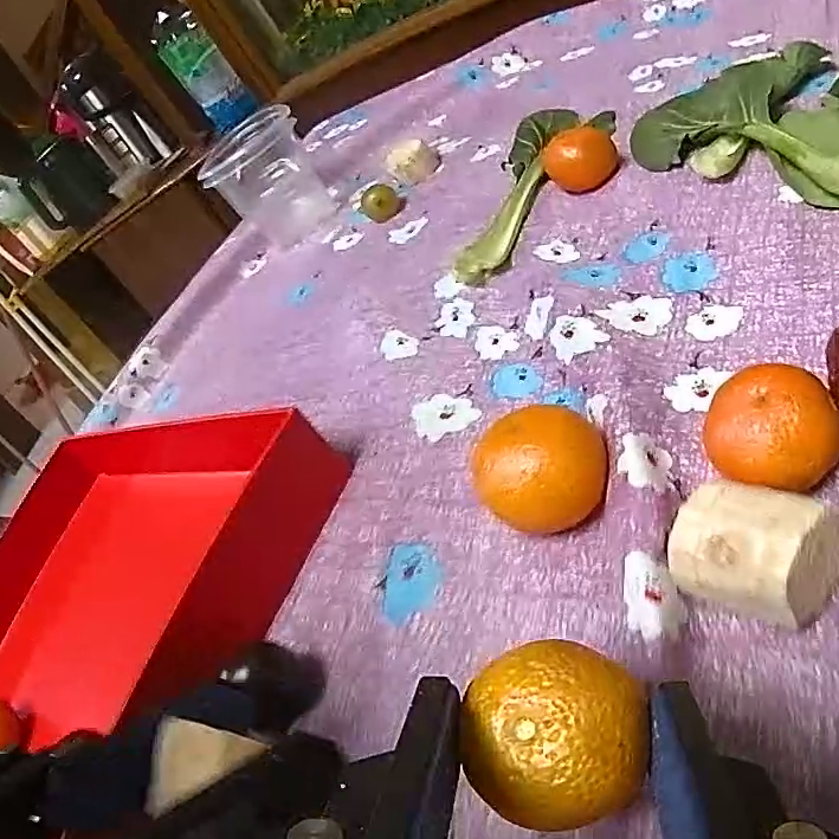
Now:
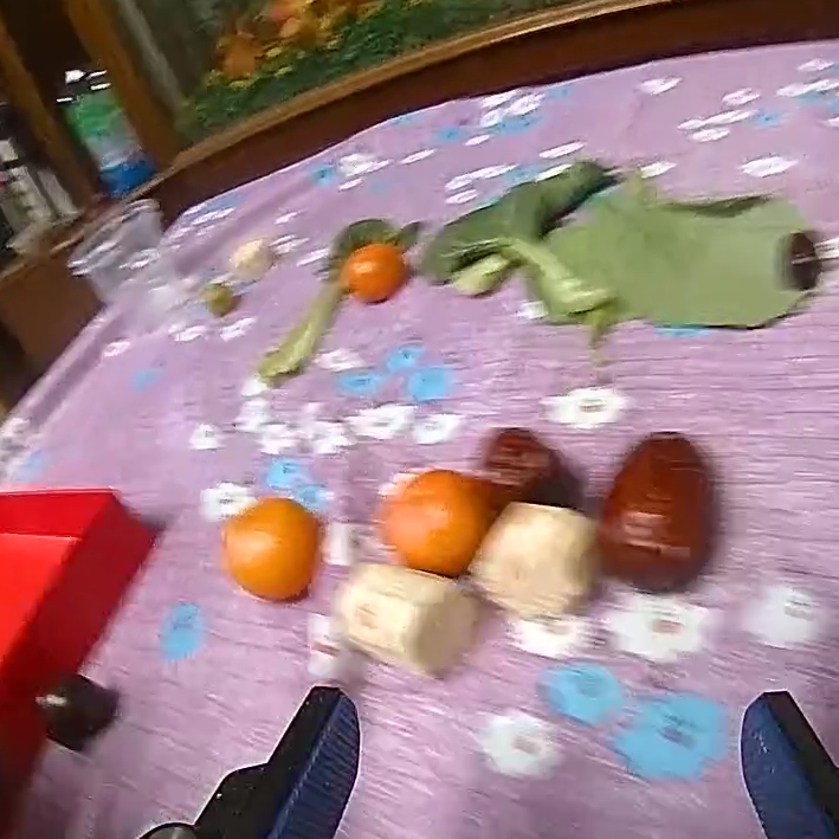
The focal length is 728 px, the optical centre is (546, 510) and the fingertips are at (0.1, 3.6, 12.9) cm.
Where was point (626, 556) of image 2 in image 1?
out of view
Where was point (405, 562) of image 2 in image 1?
[739, 480]
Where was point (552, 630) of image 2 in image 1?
out of view
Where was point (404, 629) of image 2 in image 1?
[786, 565]
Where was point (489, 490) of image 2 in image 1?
[824, 391]
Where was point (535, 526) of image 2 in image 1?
out of view
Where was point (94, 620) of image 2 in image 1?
[284, 570]
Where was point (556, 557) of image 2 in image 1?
out of view
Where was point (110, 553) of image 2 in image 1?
[299, 486]
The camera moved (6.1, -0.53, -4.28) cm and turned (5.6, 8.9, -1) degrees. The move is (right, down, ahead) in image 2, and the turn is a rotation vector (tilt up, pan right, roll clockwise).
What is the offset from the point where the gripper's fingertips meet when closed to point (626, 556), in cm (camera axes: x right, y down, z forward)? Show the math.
Match in image 1: out of view, so can't triangulate
Estimated depth ~ 18.5 cm
Right of the camera = (x - centre x) * depth / focal length = (626 - 546) * 18.5 / 728 = 2.0 cm
Down from the camera = (y - centre y) * depth / focal length = (556 - 510) * 18.5 / 728 = 1.2 cm
Offset = (right, down, depth) - fingertips = (2.0, 1.2, 18.5) - (0.1, 3.6, 12.9) = (1.9, -2.4, 5.6) cm
Between the fingers? no
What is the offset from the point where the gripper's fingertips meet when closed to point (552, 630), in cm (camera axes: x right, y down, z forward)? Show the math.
Match in image 1: out of view, so can't triangulate
Estimated depth ~ 19.9 cm
Right of the camera = (x - centre x) * depth / focal length = (552 - 546) * 19.9 / 728 = 0.2 cm
Down from the camera = (y - centre y) * depth / focal length = (630 - 510) * 19.9 / 728 = 3.3 cm
Offset = (right, down, depth) - fingertips = (0.2, 3.3, 19.9) - (0.1, 3.6, 12.9) = (0.1, -0.3, 7.0) cm
Between the fingers? no
